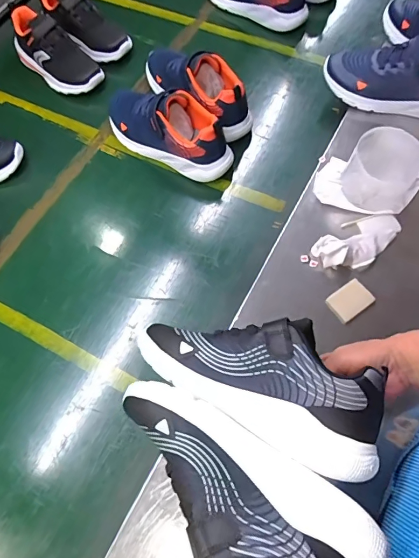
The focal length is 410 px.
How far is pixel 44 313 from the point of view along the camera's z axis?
593 millimetres

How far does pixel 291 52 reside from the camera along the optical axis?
2.637 ft

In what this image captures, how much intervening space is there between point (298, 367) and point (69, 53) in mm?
710

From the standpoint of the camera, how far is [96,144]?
0.72 m

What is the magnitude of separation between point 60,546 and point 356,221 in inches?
22.41

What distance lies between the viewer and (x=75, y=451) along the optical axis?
0.52m

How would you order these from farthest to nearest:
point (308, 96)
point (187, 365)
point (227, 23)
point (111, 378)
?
point (227, 23) > point (308, 96) > point (111, 378) > point (187, 365)

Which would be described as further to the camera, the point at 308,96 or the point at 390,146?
the point at 308,96

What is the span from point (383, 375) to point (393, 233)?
0.950ft

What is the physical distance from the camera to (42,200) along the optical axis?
68.0 cm

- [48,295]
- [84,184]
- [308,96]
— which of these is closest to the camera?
[48,295]

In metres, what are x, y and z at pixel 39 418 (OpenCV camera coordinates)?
(-0.223, 0.183, 0.534)

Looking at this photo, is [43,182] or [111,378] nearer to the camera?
[111,378]

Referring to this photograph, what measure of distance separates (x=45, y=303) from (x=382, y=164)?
0.54 metres

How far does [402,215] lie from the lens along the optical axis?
1.998ft

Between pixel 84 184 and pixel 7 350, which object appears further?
pixel 84 184

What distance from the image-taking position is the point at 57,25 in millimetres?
725

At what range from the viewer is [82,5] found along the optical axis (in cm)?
75.3

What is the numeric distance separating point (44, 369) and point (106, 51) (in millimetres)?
607

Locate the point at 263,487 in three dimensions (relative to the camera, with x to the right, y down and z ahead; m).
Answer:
(0.043, 0.169, 0.336)

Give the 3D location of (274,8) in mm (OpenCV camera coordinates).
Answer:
(129, -537, 800)

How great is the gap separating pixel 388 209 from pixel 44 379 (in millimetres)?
547

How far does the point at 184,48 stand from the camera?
0.79 meters
